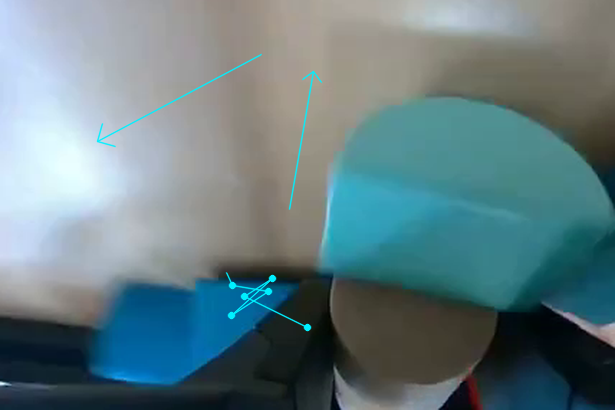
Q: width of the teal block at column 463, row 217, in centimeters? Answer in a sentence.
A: My estimate is 3.8 cm.
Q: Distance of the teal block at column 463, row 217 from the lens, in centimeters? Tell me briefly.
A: 6.3 cm or so.
